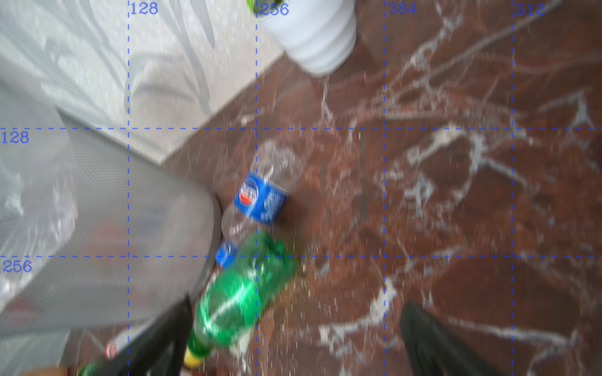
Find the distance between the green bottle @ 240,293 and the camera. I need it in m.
0.208
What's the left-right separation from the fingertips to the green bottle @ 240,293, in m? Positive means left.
+0.049
